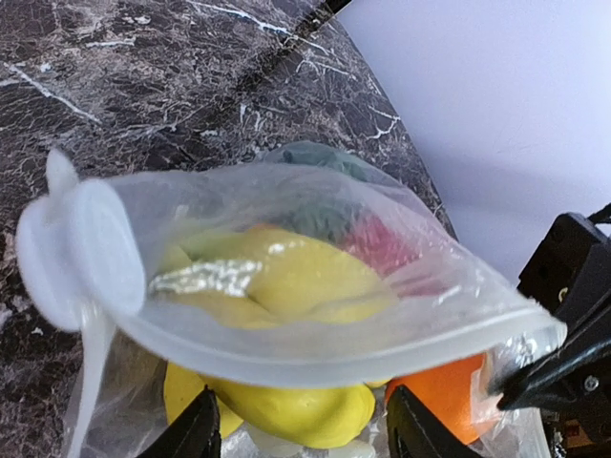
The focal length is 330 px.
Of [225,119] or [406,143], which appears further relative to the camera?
[406,143]

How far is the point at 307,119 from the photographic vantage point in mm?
340

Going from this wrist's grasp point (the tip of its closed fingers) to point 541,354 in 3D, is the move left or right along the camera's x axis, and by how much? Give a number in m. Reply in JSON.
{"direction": "right", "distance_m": 0.067}

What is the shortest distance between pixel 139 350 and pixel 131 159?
117 millimetres

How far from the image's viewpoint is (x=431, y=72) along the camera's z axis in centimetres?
56.4

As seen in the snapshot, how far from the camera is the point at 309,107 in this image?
1.157ft

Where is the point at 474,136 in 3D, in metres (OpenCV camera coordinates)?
(0.343, -0.180, 0.551)

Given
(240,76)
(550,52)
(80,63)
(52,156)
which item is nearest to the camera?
(52,156)

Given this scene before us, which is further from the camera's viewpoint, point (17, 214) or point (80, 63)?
point (80, 63)

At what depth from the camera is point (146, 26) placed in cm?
22.7

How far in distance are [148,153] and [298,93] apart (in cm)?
20.7

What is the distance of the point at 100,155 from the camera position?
17.3 cm

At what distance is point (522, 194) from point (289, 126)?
48.6 cm

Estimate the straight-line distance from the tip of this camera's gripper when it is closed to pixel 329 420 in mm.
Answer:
13

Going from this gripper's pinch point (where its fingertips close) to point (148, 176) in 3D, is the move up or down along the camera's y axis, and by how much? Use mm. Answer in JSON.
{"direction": "up", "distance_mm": 88}

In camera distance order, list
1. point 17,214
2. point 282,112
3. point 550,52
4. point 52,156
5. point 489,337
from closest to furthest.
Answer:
point 489,337
point 17,214
point 52,156
point 282,112
point 550,52

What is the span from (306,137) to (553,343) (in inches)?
11.58

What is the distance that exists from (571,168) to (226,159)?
1.960 ft

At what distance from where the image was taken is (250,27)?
334 mm

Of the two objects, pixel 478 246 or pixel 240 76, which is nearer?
pixel 240 76

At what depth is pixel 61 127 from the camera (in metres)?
0.16

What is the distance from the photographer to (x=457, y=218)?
2.023ft

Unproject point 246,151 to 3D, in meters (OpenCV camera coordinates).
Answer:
(-0.041, -0.065, 0.261)

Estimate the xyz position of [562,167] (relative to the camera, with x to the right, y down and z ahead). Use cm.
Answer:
(48.9, -11.6, 45.8)

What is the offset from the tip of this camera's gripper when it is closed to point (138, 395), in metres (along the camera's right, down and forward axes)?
(-0.084, 0.031, 0.049)

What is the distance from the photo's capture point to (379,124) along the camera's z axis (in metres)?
0.48

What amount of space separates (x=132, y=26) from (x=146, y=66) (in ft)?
0.16
